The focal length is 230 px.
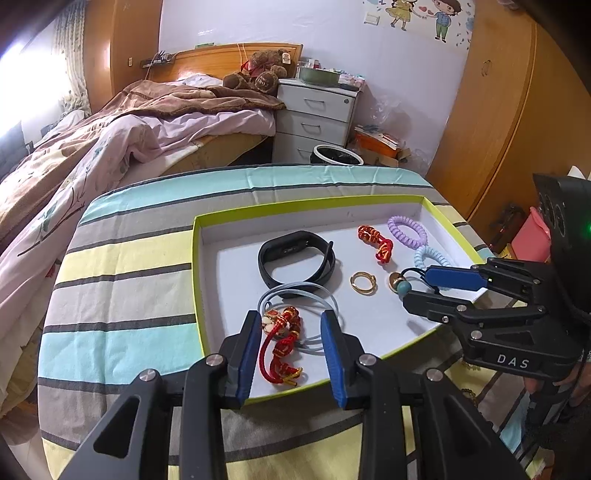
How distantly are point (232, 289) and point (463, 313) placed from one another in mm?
167

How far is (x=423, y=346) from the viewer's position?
0.517ft

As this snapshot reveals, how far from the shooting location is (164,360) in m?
0.128

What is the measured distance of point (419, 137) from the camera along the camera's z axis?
1.221 metres

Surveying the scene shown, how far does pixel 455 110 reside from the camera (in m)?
0.915

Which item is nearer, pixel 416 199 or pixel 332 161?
pixel 416 199

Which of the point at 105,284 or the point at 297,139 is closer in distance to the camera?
the point at 105,284

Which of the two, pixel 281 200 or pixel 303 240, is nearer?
pixel 303 240

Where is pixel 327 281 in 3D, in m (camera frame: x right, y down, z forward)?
(0.029, 0.020, 0.188)

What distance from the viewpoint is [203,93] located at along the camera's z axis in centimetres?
86.2

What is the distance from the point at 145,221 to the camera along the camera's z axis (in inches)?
8.45

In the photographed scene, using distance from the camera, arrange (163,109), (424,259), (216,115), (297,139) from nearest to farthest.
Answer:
(424,259), (163,109), (216,115), (297,139)

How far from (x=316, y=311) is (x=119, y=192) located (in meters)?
0.303

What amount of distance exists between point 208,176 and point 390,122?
4.786 ft

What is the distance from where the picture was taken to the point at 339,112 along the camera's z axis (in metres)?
0.928

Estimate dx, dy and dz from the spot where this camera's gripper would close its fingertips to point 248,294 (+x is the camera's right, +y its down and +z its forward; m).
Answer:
(-0.035, -0.006, 0.043)

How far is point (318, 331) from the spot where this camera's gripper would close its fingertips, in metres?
0.038

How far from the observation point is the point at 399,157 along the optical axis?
4.094 feet

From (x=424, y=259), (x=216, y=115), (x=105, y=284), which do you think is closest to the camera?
(x=105, y=284)

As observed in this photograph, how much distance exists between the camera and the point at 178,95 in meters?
0.814

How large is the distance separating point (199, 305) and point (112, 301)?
0.318ft

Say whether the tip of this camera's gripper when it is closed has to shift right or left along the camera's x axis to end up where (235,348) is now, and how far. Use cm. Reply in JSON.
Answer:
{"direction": "left", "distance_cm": 2.3}

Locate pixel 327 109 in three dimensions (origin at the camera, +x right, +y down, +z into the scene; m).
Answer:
(0.169, -0.731, 0.933)

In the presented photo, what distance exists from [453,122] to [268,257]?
1.516 metres

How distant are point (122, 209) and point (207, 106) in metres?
0.783

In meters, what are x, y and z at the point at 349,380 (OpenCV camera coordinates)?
(0.020, 0.042, 0.069)

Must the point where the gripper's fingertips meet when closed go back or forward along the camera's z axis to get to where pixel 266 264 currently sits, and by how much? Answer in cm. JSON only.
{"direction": "forward", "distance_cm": 6.3}
